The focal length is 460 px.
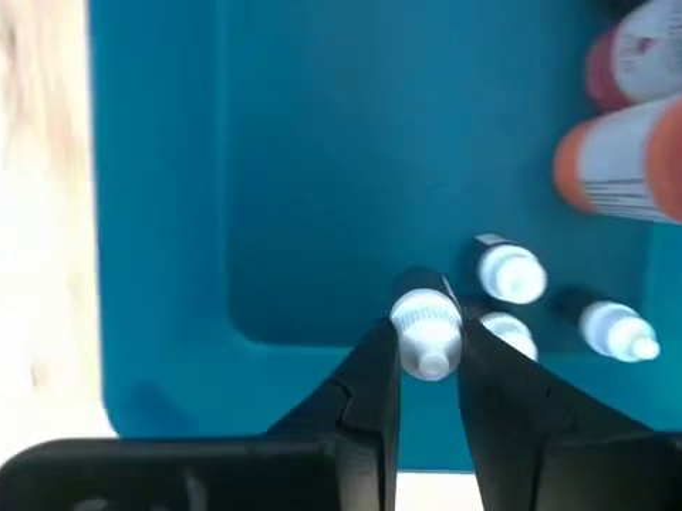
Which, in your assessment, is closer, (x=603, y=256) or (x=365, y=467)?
(x=365, y=467)

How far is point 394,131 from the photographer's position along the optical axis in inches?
6.77

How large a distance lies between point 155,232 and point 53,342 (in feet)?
0.303

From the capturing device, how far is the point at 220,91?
17.3cm

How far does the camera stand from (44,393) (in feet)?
0.645

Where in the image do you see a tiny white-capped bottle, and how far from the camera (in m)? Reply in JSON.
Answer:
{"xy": [422, 330], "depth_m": 0.095}

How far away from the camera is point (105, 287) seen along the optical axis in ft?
0.389

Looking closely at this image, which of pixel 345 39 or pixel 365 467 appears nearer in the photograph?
pixel 365 467

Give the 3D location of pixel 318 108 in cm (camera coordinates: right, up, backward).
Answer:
(-0.8, 5.5, -17.2)

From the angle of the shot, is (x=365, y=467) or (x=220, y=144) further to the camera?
(x=220, y=144)

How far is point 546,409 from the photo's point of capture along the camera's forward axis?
6.2cm

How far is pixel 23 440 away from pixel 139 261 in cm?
12.7

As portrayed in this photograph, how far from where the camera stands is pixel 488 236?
172 mm

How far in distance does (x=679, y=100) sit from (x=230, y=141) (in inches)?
5.62

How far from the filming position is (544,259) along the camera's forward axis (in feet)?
0.574

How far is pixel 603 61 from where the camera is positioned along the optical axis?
147mm

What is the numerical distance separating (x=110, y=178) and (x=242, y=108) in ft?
0.226

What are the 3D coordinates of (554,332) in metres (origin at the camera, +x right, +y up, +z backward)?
(0.087, -0.031, -0.179)

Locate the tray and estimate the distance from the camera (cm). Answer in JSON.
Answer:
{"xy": [282, 171], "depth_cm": 17.7}
